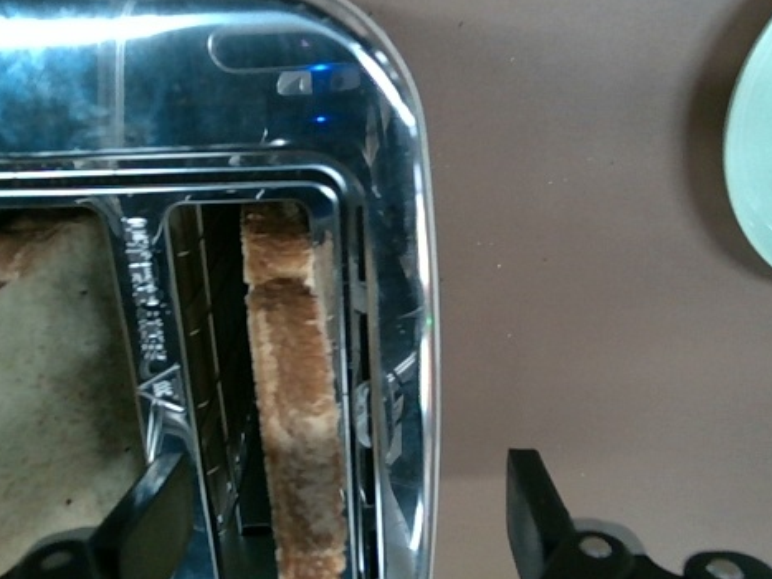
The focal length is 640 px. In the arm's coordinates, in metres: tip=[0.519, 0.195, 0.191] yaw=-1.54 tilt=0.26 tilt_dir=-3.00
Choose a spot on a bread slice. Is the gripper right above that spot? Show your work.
Bread slice: at (288, 283)
Going straight down, the gripper lands at: (351, 430)
Offset right in the picture ≈ -0.015 m
Offset up in the picture ≈ 0.046 m
Picture right, in the arm's axes = (cos(yaw), sin(yaw)) = (cos(-1.54), sin(-1.54)) = (0.031, -1.000)
Picture up, in the arm's axes = (-sin(yaw), cos(yaw)) = (1.000, 0.031)
Move = offset right * picture right + offset up * picture up = -0.015 * (0.031, -1.000) + 0.046 * (1.000, 0.031) = (0.046, 0.016) m
Target = tip + move = (0.519, 0.195) + (0.046, 0.016) = (0.565, 0.211) m
Distance to move = sqrt(0.046^2 + 0.016^2) = 0.049 m
Lined up (within 0.02 m)? 0.049 >= 0.02, so no
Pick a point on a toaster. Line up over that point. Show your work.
Toaster: at (156, 96)
Going straight down, the gripper lands at: (351, 430)
Offset right in the picture ≈ -0.042 m
Offset up in the picture ≈ 0.094 m
Picture right, in the arm's axes = (cos(yaw), sin(yaw)) = (cos(-1.54), sin(-1.54)) = (0.031, -1.000)
Picture up, in the arm's axes = (-sin(yaw), cos(yaw)) = (1.000, 0.031)
Move = offset right * picture right + offset up * picture up = -0.042 * (0.031, -1.000) + 0.094 * (1.000, 0.031) = (0.093, 0.045) m
Target = tip + move = (0.519, 0.195) + (0.093, 0.045) = (0.612, 0.240) m
Distance to move = sqrt(0.093^2 + 0.045^2) = 0.103 m
Lined up to begin with (within 0.02 m)? 0.103 >= 0.02, so no
